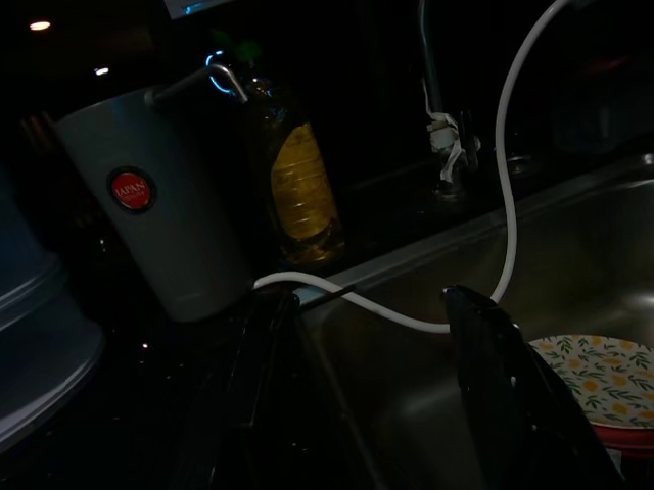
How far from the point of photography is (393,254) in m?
0.500

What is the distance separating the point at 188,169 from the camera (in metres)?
0.404

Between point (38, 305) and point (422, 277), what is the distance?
39.0cm

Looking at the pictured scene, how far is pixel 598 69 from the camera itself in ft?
1.807

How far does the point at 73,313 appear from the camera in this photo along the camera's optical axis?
44.8 cm

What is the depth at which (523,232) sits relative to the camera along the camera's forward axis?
518 millimetres

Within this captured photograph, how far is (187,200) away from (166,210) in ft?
0.074

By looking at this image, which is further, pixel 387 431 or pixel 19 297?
pixel 387 431

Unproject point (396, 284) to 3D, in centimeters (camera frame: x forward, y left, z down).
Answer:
(48.8, -7.7, 4.7)

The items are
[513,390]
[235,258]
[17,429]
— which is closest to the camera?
[513,390]

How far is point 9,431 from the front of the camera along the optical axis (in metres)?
0.333

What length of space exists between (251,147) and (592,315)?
1.626ft

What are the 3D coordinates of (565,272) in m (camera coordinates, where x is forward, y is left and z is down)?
(0.546, -0.309, 0.037)

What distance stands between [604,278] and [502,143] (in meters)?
0.246

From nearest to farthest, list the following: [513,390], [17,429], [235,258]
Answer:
1. [513,390]
2. [17,429]
3. [235,258]

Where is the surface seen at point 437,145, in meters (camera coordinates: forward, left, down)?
(0.516, -0.132, -0.122)

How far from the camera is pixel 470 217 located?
522 millimetres

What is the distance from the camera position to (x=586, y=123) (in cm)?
55.4

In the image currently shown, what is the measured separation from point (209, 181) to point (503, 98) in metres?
0.333

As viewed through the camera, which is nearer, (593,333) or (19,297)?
(19,297)

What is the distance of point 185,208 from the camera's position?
40.4 centimetres

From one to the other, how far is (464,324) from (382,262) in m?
0.401
